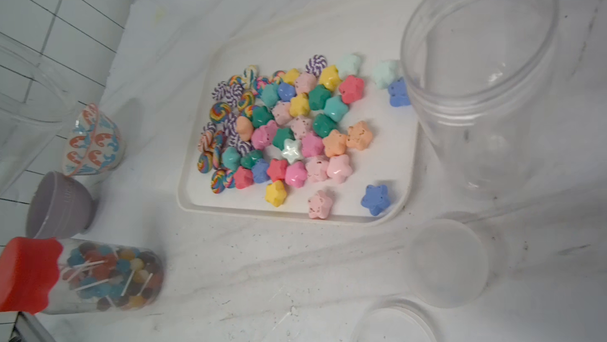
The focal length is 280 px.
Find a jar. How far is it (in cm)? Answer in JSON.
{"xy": [70, 275], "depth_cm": 28.0}
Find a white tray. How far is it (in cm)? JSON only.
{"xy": [358, 24], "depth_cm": 28.4}
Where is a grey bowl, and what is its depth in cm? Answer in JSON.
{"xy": [62, 205], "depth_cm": 44.6}
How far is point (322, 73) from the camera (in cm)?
27.9
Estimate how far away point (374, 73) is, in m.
0.251
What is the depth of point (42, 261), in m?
0.264
